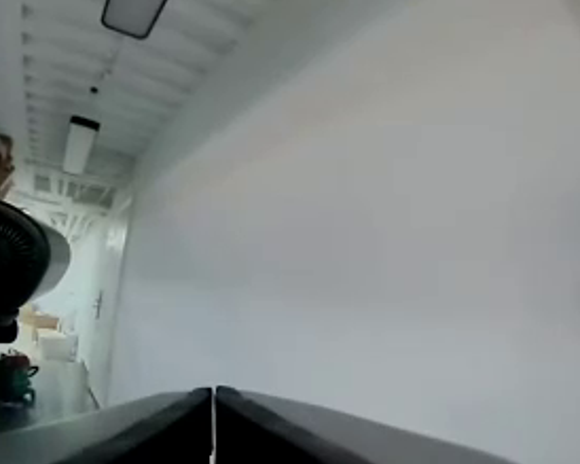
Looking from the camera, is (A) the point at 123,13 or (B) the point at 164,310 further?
(B) the point at 164,310

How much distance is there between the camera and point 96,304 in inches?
126.61

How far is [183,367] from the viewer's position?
4.369 feet

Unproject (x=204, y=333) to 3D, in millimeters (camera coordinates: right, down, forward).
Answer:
(-343, 424, 1250)

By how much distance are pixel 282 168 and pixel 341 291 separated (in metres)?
0.470

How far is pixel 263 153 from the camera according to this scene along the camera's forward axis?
1.151m

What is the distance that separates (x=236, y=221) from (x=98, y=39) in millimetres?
1339

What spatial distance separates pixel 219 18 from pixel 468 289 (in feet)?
4.953

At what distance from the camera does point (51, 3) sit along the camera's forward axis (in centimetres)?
109.1

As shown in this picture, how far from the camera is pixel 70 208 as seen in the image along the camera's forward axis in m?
3.895

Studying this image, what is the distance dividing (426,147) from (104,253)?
3.661m

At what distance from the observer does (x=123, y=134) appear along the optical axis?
2.500m

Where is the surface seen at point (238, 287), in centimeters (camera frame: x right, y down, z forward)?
(-18.1, 19.8, 111.9)

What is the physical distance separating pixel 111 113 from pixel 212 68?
105.2cm

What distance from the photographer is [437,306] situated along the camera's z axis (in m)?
0.587

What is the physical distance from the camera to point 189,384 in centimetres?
125.1

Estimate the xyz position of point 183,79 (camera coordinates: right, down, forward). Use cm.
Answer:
(-63.9, -96.6, 180.2)

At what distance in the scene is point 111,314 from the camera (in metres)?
2.601

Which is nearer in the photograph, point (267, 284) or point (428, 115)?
point (428, 115)

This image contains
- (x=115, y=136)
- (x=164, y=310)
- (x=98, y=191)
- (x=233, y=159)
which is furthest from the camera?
(x=98, y=191)

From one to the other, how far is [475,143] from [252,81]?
3.338 feet

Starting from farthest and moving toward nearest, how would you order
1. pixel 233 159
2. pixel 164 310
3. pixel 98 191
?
pixel 98 191
pixel 164 310
pixel 233 159

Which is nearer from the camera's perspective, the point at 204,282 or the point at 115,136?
the point at 204,282
